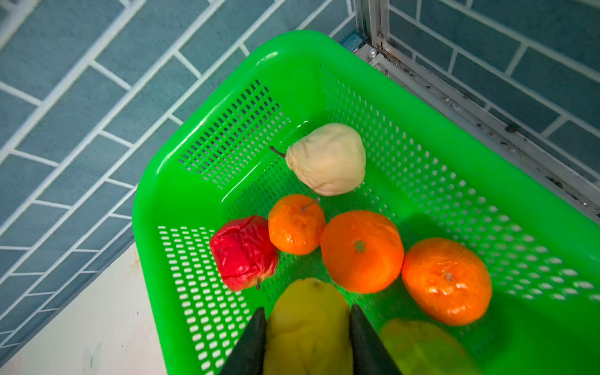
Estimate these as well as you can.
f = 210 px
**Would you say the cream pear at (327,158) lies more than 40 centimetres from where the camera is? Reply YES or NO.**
NO

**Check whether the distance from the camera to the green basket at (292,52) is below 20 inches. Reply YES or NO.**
YES

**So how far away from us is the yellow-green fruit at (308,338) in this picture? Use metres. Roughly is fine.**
0.07 metres

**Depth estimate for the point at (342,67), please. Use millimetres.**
180 millimetres

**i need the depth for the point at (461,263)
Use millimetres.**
158 millimetres

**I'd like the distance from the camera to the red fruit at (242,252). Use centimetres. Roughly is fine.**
20 centimetres

